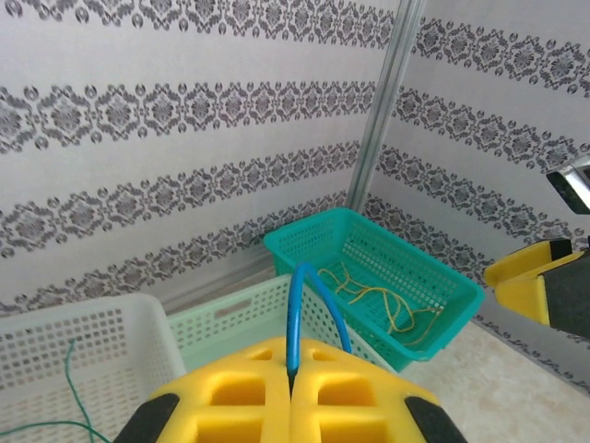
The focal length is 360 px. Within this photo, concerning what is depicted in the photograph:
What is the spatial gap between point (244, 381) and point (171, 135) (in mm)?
504

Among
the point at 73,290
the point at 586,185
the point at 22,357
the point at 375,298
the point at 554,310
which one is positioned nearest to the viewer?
the point at 554,310

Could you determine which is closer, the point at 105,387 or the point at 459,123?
the point at 105,387

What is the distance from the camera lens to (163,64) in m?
0.465

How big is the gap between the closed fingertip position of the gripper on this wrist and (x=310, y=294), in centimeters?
52.7

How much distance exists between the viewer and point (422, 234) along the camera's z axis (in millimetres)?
851

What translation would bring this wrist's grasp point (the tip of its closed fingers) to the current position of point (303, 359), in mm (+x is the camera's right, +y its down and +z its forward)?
(2, -5, -15)

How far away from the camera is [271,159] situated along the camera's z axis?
2.263 ft

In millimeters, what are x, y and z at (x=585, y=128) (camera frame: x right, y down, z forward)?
(483, -156, 583)

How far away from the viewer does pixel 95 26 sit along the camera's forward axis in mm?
395

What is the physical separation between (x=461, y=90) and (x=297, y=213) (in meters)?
0.417

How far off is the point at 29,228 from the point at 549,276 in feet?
1.774

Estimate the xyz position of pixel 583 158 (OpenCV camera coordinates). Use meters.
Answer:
(0.218, -0.049, 0.266)

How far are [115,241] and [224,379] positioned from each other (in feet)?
1.739

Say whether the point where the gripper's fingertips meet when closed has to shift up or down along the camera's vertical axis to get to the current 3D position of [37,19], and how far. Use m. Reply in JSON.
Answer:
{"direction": "up", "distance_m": 0.239}

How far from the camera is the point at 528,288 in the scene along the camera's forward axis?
0.247 m

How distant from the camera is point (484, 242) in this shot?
0.751 meters

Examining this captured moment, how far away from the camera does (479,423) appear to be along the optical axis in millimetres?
544

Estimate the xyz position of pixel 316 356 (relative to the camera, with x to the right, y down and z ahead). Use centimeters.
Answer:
(0.6, 3.0, 8.2)

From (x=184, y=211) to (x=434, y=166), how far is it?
0.534 meters

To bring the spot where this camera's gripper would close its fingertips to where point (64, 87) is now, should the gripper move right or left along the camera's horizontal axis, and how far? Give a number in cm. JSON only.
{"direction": "left", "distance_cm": 25.3}

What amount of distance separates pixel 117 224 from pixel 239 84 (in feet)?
0.918

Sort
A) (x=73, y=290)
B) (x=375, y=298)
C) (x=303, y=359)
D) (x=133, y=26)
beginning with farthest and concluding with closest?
(x=375, y=298) > (x=73, y=290) > (x=133, y=26) > (x=303, y=359)

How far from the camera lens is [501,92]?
2.151 feet

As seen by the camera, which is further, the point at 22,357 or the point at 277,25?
the point at 277,25

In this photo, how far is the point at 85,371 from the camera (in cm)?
50.0

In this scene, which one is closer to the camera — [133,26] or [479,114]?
[133,26]
